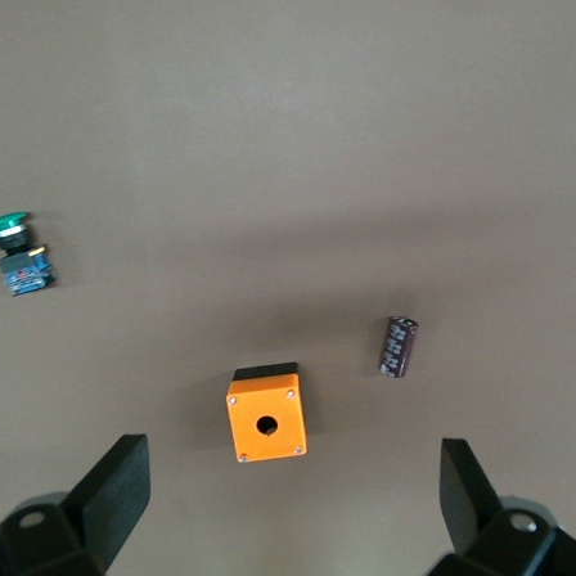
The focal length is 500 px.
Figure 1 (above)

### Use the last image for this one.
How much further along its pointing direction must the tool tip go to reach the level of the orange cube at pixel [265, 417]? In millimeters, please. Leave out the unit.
344

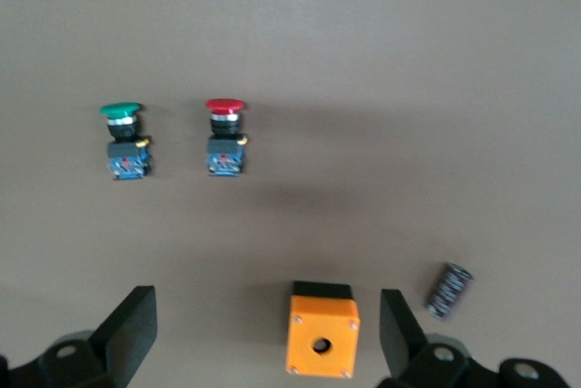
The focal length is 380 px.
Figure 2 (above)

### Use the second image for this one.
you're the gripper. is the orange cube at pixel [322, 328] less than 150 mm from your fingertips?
No

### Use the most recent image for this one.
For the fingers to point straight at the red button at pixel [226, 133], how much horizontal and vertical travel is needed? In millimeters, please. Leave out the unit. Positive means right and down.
[-59, -59]

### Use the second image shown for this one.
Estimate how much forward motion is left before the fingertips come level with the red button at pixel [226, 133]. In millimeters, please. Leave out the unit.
237

